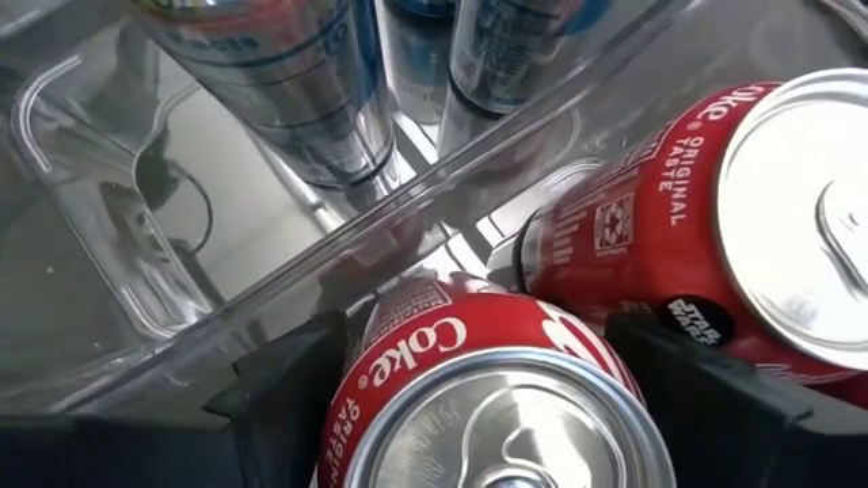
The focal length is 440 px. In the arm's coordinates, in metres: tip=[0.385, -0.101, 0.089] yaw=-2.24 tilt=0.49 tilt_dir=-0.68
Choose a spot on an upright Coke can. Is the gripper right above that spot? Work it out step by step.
Upright Coke can: at (495, 405)
Going straight down, the gripper lands at: (475, 322)
Offset right in the picture ≈ -0.001 m
Offset up in the picture ≈ -0.011 m
Picture right, in the arm's axes = (cos(yaw), sin(yaw)) = (cos(-2.24), sin(-2.24)) = (-0.620, -0.784)
Picture up, in the arm's axes = (-sin(yaw), cos(yaw)) = (0.784, -0.620)
Move = offset right × picture right + offset up × picture up = -0.001 × (-0.620, -0.784) + (-0.011) × (0.784, -0.620) = (-0.008, 0.008) m
Target = tip + move = (0.385, -0.101) + (-0.008, 0.008) = (0.377, -0.093) m
Length of the move = √((-0.008)² + 0.008²) = 0.011 m
Lined up (within 0.02 m)? 0.011 < 0.02, so yes
